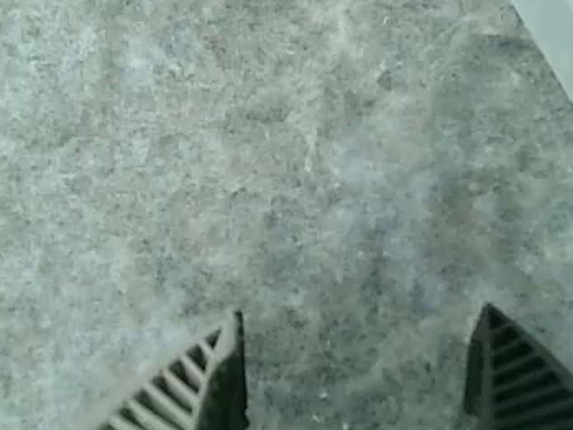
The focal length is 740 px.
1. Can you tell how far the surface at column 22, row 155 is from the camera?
I'd say 169 mm.
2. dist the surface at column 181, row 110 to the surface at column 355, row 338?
Just about 63 mm.
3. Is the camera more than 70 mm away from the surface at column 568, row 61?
yep
